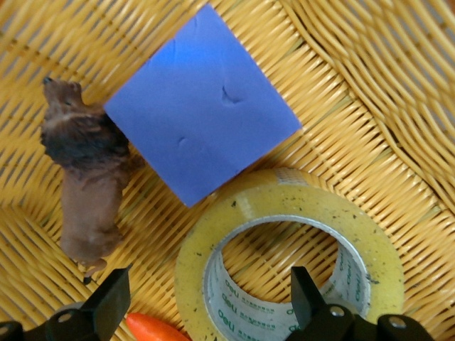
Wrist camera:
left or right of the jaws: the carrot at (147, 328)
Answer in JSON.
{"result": "left"}

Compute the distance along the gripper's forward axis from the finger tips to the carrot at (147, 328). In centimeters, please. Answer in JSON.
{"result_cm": 1.1}

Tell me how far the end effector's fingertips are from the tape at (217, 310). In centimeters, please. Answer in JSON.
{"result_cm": 2.3}

